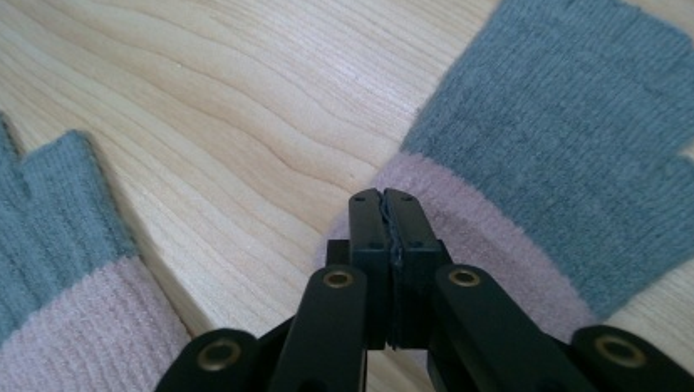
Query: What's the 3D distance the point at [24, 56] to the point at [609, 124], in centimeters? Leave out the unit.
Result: 25.0
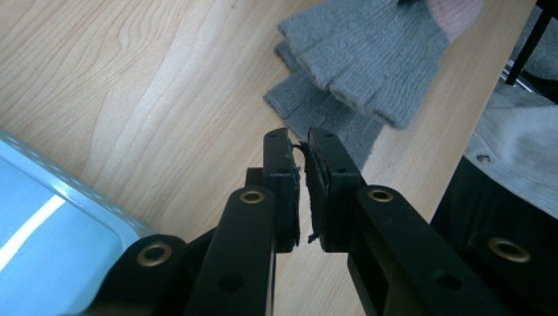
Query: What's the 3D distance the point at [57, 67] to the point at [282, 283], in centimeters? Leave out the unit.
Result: 21.9
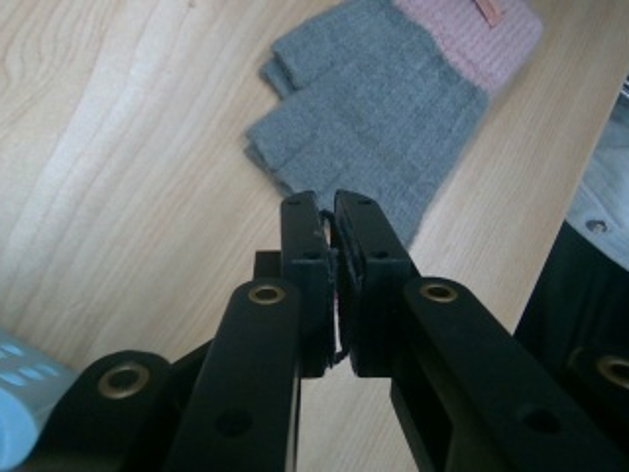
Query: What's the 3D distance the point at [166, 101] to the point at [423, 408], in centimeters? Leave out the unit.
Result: 18.4
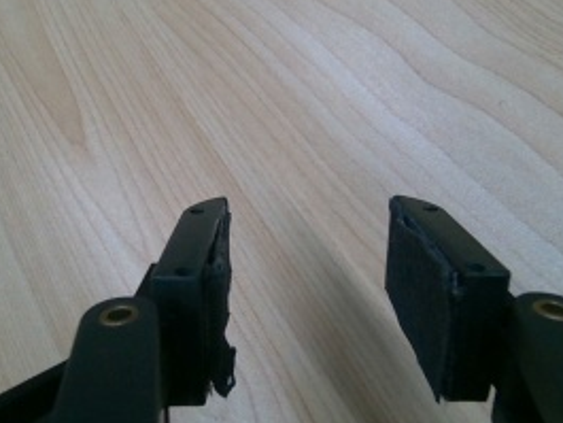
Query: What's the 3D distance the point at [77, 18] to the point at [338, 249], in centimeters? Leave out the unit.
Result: 14.2
